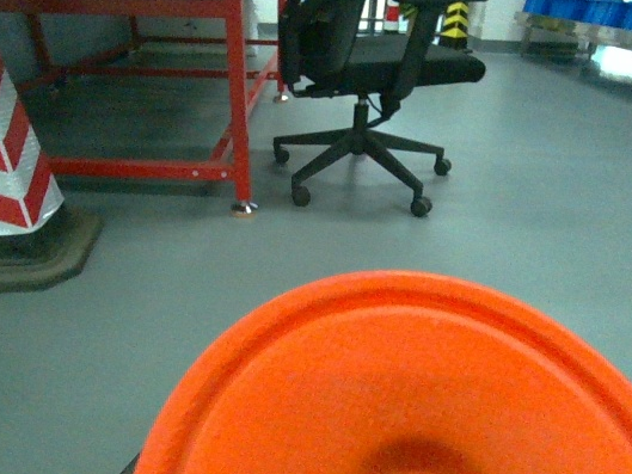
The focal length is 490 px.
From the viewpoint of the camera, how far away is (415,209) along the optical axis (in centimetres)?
146.5

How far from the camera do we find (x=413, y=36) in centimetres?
128.6

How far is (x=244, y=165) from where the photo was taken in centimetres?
137.1

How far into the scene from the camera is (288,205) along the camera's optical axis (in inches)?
59.20

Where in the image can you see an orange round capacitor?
[415,410]

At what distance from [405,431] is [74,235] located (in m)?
1.304

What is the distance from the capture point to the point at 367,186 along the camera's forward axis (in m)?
1.658

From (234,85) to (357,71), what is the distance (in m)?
0.331

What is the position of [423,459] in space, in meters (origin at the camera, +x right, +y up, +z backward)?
(0.024, -0.049, -0.105)

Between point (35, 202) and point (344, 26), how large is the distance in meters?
0.882

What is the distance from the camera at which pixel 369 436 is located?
105 mm

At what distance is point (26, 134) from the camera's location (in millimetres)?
1122

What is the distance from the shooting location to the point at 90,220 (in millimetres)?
1312

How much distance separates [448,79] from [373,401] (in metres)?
1.430

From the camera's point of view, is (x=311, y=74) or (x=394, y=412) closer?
(x=394, y=412)

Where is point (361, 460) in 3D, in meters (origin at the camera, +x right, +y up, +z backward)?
(0.010, -0.049, -0.104)
